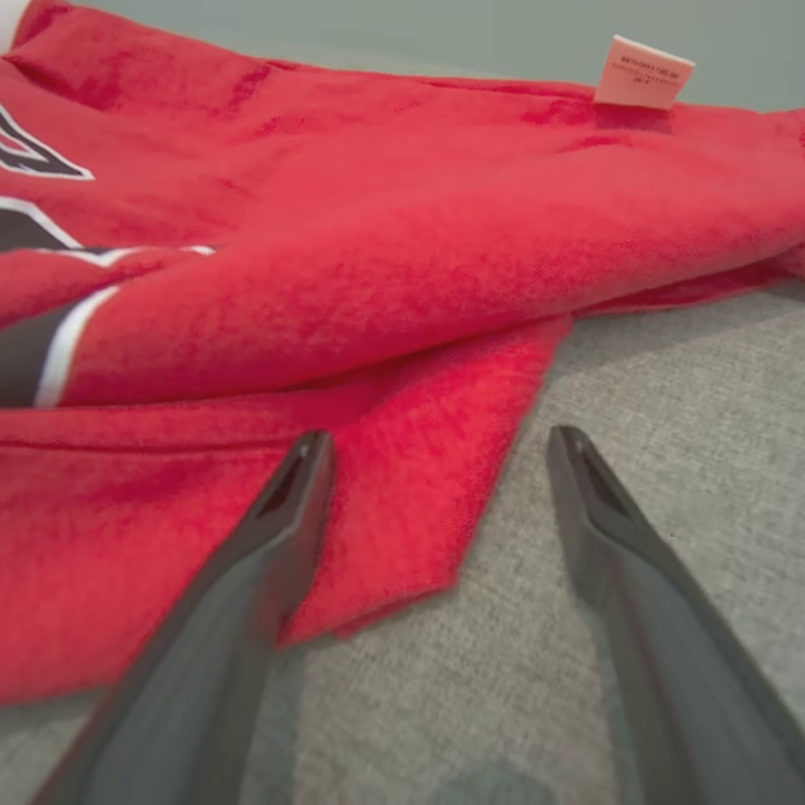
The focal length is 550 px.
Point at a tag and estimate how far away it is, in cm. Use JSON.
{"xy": [646, 74], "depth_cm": 17.1}
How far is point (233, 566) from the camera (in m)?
0.073
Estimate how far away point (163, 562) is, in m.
0.085
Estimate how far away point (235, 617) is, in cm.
6.8
